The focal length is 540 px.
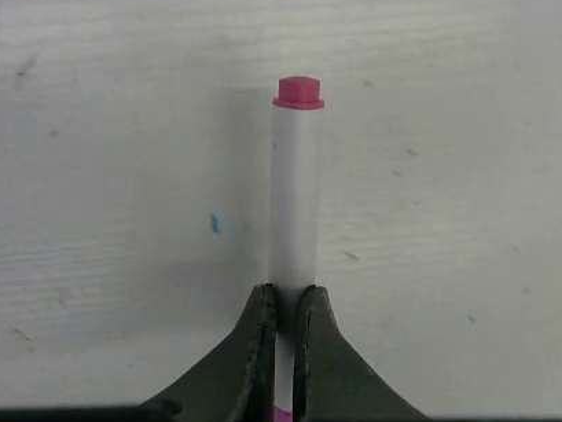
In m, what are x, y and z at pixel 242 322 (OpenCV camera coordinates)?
(-0.008, 0.023, 0.112)

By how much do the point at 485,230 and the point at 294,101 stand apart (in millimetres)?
99

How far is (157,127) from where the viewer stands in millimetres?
165

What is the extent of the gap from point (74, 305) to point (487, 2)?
0.541 feet

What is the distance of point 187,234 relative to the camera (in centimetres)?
17.4

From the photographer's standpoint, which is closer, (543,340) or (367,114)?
(367,114)

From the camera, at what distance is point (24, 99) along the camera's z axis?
0.158m

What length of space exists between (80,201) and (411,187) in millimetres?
106

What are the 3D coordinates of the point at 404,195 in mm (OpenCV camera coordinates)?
(43, -5, 182)

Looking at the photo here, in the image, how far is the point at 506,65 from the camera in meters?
0.176

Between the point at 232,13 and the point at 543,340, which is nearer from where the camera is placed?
the point at 232,13

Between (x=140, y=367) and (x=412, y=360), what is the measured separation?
9.7cm

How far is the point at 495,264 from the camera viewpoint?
0.193 metres

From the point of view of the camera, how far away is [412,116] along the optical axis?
6.91 inches

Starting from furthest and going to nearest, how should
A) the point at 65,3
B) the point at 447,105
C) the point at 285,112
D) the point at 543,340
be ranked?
the point at 543,340 > the point at 447,105 > the point at 65,3 > the point at 285,112

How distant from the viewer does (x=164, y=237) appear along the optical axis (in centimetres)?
17.3

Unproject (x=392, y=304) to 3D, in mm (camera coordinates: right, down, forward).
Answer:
(40, 34, 191)

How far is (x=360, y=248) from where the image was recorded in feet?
0.603

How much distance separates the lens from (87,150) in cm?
16.4

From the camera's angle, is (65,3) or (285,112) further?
(65,3)

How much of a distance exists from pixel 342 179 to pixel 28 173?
0.095m

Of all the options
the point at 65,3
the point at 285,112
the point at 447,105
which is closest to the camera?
the point at 285,112

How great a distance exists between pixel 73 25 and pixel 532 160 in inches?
6.14
